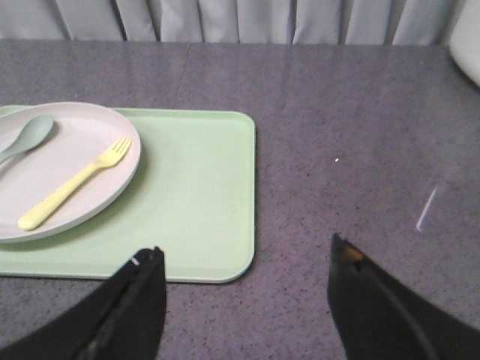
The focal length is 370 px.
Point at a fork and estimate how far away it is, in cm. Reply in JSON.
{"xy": [109, 159], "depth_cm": 45.4}
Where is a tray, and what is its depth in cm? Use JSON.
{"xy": [187, 202], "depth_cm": 40.9}
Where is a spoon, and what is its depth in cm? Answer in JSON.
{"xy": [34, 133], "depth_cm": 49.2}
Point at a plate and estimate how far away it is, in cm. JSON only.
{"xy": [85, 130], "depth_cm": 49.9}
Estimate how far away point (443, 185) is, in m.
0.428
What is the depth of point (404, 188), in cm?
42.5
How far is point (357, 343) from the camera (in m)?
0.093
